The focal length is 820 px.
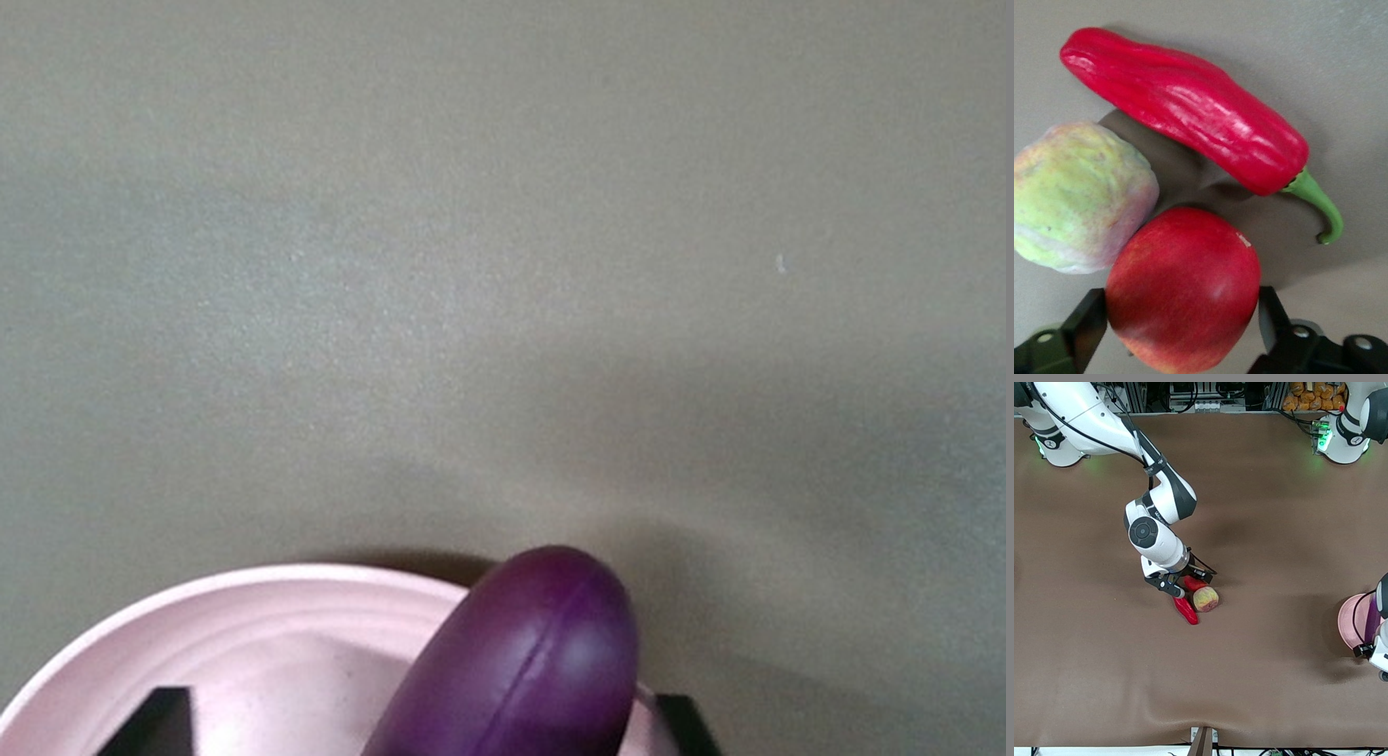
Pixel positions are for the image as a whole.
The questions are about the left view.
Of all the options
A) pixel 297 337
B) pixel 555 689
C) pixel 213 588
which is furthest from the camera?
pixel 297 337

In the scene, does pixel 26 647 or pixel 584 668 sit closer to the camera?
pixel 584 668

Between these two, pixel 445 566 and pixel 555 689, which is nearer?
pixel 555 689

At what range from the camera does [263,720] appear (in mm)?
174

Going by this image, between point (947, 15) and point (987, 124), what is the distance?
0.02 metres

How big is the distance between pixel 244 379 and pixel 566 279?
3.02 inches

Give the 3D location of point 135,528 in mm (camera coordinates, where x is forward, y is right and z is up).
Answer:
(190, -88, -36)

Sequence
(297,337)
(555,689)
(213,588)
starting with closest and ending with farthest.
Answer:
1. (555,689)
2. (213,588)
3. (297,337)

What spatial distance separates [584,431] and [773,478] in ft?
0.13

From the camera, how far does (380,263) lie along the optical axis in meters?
0.18

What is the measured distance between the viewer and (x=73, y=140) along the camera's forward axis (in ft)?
0.64

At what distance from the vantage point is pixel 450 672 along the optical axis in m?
0.13

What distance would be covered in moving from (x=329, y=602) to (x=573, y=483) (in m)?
0.06

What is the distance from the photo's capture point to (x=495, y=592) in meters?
0.14

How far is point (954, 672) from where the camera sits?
16.2 cm

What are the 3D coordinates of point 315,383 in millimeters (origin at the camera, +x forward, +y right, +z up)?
(184, -42, -1)

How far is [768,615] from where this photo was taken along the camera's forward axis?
16.7cm

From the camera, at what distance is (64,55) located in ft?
0.64

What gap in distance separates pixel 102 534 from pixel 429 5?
0.471 feet

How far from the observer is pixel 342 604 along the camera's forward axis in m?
0.17

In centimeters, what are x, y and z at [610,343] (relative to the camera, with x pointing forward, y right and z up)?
(17.5, 2.3, 0.7)

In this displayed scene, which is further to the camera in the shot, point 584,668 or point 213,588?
point 213,588

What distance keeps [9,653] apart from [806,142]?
22.0 centimetres
